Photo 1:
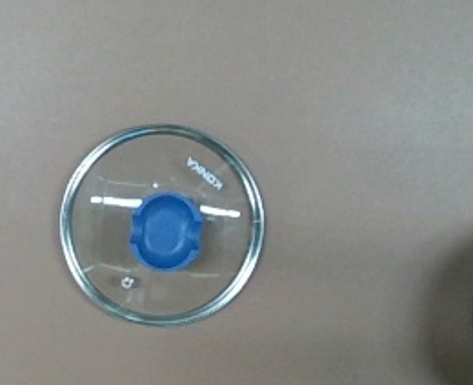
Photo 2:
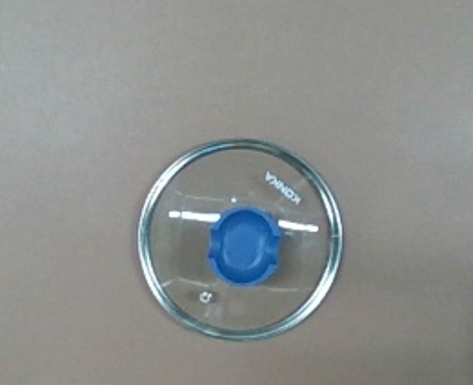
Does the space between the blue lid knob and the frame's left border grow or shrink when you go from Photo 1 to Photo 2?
grow
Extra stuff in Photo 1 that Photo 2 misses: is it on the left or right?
right
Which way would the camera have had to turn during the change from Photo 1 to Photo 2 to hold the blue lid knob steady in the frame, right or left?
right
